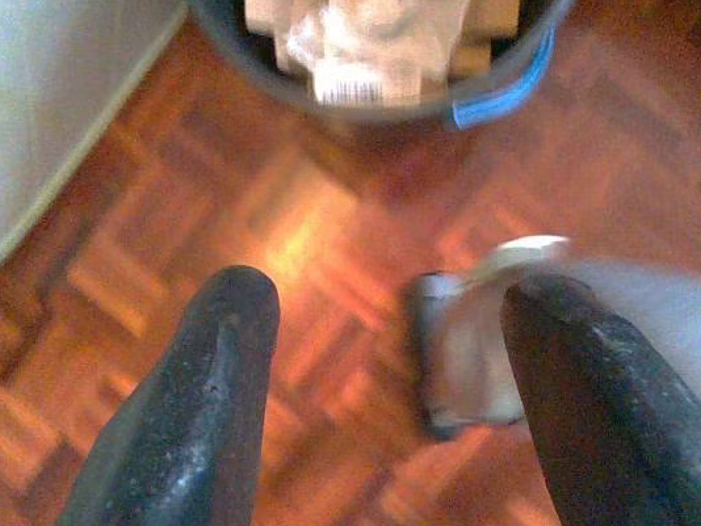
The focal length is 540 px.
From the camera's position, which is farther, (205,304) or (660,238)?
(660,238)

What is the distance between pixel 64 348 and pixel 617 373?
70.5cm

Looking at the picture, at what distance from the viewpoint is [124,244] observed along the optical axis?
2.105 ft

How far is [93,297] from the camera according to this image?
64.5cm

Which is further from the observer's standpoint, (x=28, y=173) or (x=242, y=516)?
(x=28, y=173)

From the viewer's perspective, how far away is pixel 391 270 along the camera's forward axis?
24.89 inches

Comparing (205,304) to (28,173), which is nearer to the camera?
(205,304)

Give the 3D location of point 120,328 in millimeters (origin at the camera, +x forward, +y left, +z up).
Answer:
(645, 281, -81)

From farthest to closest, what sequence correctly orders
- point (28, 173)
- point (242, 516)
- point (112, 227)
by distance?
point (112, 227) → point (28, 173) → point (242, 516)

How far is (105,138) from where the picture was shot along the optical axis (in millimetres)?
633

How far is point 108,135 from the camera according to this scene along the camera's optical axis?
2.075ft

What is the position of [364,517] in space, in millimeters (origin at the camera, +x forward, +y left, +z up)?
(643, -18, -314)

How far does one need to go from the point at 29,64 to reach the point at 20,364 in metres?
0.386

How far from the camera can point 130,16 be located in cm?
52.3

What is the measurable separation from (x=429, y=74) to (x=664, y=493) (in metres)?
0.371

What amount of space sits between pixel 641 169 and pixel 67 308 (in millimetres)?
710

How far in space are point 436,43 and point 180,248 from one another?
0.395 m

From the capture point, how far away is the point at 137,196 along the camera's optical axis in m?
0.637

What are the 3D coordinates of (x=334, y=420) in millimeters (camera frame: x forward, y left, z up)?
(638, 19, -192)

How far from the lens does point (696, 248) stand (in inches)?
24.37

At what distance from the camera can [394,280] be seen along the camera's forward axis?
632 mm

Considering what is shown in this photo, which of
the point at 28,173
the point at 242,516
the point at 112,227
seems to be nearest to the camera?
the point at 242,516

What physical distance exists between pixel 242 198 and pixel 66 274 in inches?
9.33
